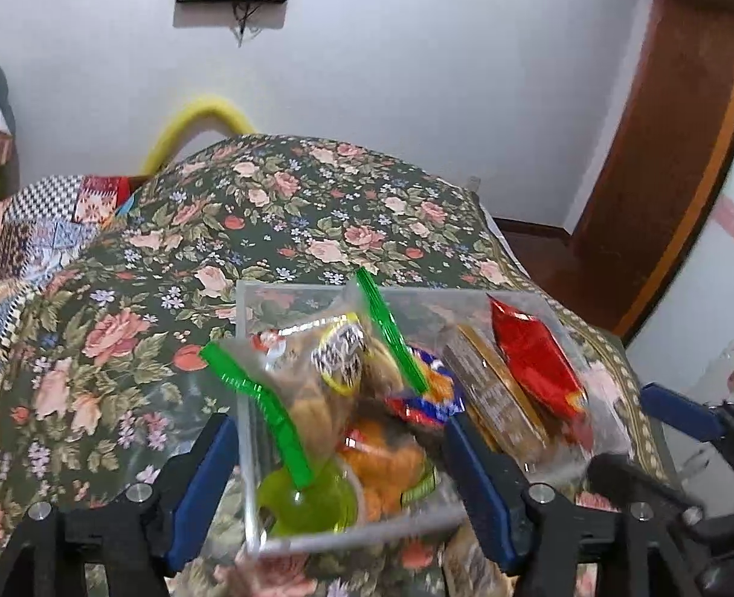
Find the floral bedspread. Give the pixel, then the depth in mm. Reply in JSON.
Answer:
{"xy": [318, 223], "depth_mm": 533}

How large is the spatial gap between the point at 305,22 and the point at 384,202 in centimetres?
101.0

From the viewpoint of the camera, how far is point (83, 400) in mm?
205

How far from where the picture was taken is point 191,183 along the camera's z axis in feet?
1.68

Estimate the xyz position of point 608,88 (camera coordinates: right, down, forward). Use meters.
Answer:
(1.398, -1.220, 1.539)

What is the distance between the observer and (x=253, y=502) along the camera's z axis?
12.8 cm

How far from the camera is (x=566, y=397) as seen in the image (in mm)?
191

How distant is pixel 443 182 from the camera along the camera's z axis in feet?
2.38

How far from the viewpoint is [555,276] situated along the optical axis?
6.081 ft

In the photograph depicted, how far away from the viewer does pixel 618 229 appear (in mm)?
1733

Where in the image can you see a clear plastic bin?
(251,416)

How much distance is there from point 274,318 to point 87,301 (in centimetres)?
20.1

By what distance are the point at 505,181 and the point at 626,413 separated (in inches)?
70.20

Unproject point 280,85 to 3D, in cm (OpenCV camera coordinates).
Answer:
(-31.8, -82.6, 123.5)

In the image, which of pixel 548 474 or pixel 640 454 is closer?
pixel 548 474

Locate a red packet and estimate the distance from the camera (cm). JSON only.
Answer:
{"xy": [535, 356], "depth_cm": 22.1}

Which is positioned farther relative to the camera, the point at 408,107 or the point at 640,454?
the point at 408,107

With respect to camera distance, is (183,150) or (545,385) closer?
(545,385)

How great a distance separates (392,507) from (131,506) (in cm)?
15.4

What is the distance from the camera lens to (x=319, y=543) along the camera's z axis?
125 millimetres
